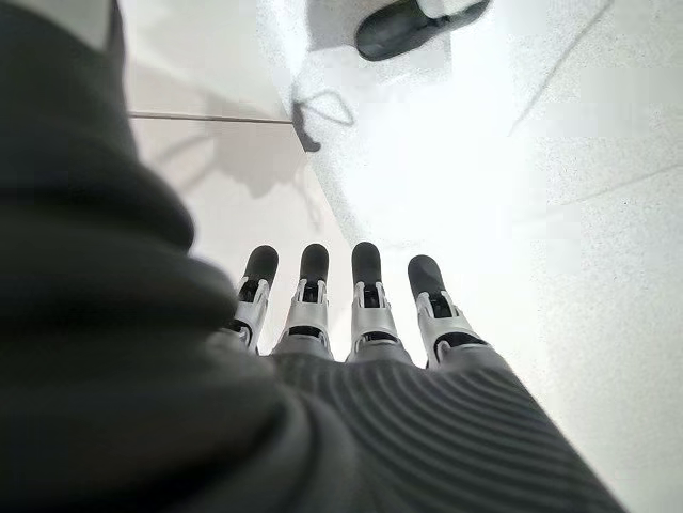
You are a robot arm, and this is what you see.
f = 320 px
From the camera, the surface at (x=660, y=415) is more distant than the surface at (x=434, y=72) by 3.3 inches.
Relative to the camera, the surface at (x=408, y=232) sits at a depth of 20.5 inches.
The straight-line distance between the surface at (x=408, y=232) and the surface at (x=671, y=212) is 15.4 inches.
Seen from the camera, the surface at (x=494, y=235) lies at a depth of 20.1 inches.
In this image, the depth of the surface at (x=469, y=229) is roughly 20.1 inches.
